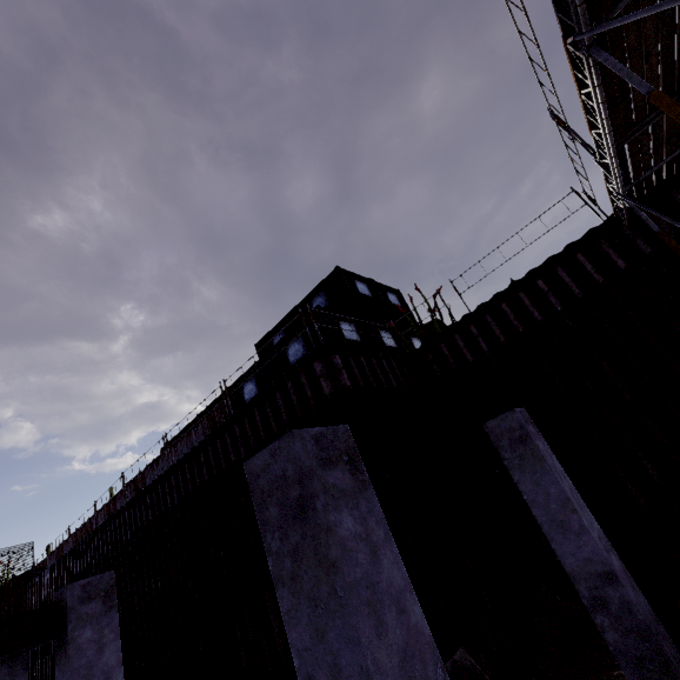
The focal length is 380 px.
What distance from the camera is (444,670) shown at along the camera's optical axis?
2.32 meters

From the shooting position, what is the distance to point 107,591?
5.28 metres

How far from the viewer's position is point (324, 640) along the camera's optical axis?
2.19 metres

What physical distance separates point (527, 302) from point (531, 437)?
4784 millimetres

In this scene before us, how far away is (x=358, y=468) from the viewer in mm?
2798

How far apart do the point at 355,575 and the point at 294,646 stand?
2.04 ft

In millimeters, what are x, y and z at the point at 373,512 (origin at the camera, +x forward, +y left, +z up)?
(2655, -227, -1205)

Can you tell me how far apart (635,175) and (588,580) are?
7541 mm

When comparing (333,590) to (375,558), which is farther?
(375,558)

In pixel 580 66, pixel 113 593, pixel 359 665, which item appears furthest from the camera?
pixel 113 593

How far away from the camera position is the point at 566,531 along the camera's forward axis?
5.73 metres

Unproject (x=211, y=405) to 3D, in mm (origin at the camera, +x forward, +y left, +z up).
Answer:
(15973, 5567, -2803)

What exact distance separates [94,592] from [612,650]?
7137 millimetres

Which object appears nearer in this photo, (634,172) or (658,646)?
(658,646)

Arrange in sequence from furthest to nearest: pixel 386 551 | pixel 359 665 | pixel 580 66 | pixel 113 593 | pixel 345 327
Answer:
pixel 345 327
pixel 113 593
pixel 580 66
pixel 386 551
pixel 359 665

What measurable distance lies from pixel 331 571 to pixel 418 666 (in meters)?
0.73

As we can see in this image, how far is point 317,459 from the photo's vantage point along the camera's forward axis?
2.56m

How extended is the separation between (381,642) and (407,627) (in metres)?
0.26

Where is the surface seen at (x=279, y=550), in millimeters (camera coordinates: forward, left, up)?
(2499, 409, -1395)

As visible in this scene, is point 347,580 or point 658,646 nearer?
point 347,580

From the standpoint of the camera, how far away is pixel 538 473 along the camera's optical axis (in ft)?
19.8

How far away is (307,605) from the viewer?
2296 mm

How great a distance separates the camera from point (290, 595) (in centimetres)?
240
